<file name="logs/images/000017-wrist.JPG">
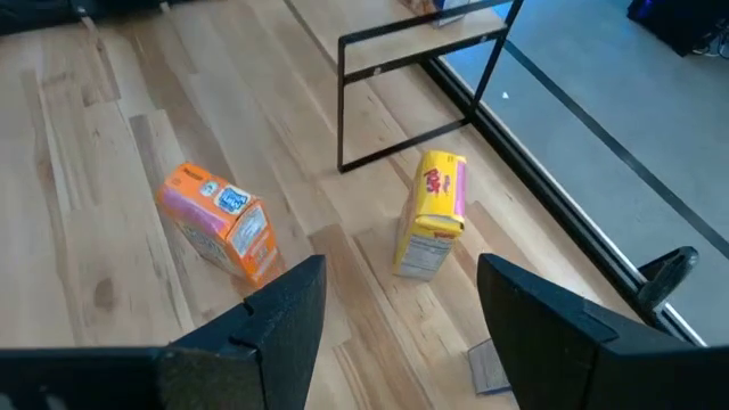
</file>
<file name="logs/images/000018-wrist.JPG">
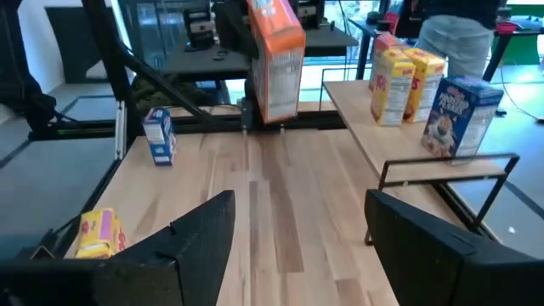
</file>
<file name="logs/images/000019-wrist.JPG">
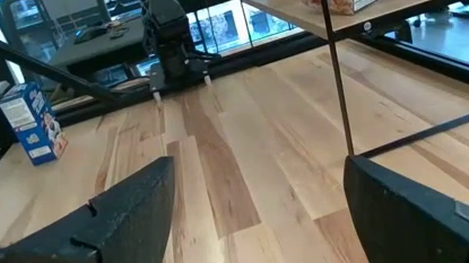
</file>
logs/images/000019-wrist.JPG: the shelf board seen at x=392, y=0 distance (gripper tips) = 0.333 metres
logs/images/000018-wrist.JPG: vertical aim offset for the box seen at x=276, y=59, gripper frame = 0.047 metres up
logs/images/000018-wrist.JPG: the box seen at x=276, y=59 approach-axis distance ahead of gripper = 0.206 metres
